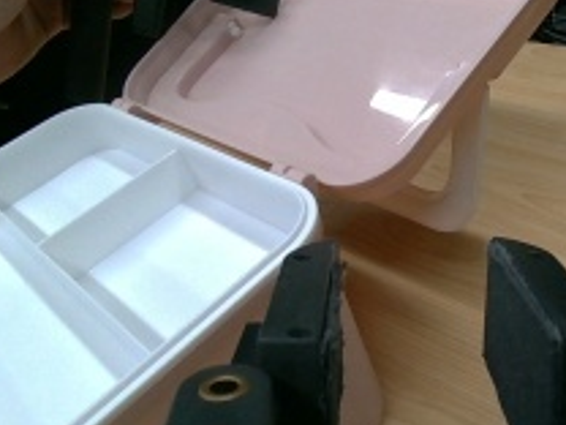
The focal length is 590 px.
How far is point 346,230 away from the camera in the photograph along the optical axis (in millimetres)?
399

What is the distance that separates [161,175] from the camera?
28.6 centimetres

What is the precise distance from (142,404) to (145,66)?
0.825 feet

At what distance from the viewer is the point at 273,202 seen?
239 mm

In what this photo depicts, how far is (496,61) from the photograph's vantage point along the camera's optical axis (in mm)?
258

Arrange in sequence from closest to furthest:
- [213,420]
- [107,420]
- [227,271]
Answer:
1. [213,420]
2. [107,420]
3. [227,271]

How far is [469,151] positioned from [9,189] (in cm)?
24.7

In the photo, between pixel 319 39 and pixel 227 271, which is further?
pixel 319 39

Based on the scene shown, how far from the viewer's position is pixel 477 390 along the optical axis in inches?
10.77

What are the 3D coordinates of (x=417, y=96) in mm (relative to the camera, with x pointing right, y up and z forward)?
(64, 55, 278)

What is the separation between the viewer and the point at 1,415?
0.734 feet

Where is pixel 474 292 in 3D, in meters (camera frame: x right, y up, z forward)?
(0.108, -0.045, 0.320)

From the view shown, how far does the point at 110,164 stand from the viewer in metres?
0.345

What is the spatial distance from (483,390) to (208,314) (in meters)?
0.157

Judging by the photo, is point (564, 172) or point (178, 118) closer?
point (178, 118)

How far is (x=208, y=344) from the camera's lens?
18.5cm

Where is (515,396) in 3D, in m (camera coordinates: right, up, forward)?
(0.034, -0.027, 0.082)

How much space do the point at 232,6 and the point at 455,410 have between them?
0.851ft

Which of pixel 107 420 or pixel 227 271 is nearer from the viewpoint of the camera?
pixel 107 420

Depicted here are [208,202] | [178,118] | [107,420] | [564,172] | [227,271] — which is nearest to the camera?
[107,420]

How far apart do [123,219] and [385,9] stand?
0.179m

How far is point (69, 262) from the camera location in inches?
10.55

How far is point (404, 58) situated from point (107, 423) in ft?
0.712
